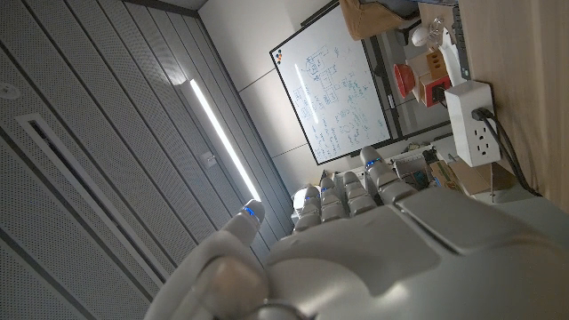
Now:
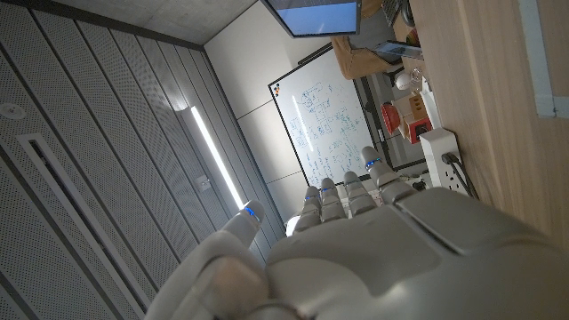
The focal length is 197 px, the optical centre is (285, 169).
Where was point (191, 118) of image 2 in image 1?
[191, 92]
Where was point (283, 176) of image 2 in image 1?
[288, 149]
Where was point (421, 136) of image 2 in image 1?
[447, 92]
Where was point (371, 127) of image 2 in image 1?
[380, 93]
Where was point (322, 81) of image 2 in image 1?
[327, 44]
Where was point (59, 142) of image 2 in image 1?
[58, 121]
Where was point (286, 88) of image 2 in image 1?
[289, 54]
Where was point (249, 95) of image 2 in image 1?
[249, 64]
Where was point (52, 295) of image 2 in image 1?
[74, 268]
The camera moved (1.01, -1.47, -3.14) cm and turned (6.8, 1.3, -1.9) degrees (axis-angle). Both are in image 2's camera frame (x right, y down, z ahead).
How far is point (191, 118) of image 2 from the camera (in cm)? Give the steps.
In image 1: (191, 92)
Lens distortion: small
Without the rotation = (191, 92) rotated by (-6.8, -1.3, 1.9) degrees = (191, 114)
Disparity in y = 114 - 118 = -4 px, too small to triangulate
Estimated depth ≈ 177.9 cm
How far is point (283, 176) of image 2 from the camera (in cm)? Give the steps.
In image 1: (288, 149)
Lens distortion: small
Without the rotation = (288, 149) rotated by (-6.8, -1.3, 1.9) degrees = (284, 172)
Disparity in y = 172 - 176 = -4 px, too small to triangulate
Estimated depth ≈ 259.9 cm
